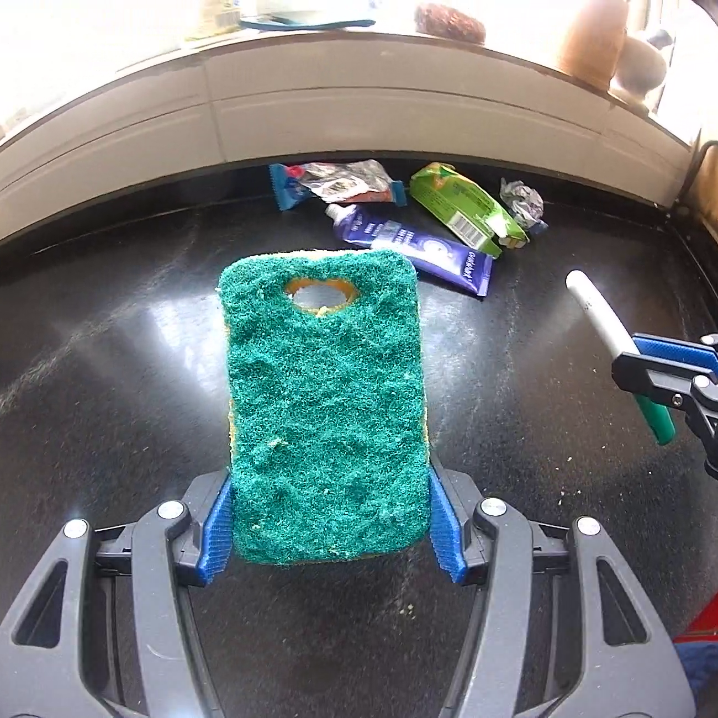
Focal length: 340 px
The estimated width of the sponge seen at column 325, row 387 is 5.7 cm.
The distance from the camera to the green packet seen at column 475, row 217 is 26.7 cm.
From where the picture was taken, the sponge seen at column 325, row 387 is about 9.6 cm away.
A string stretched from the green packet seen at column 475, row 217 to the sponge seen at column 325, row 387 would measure 25.6 cm.
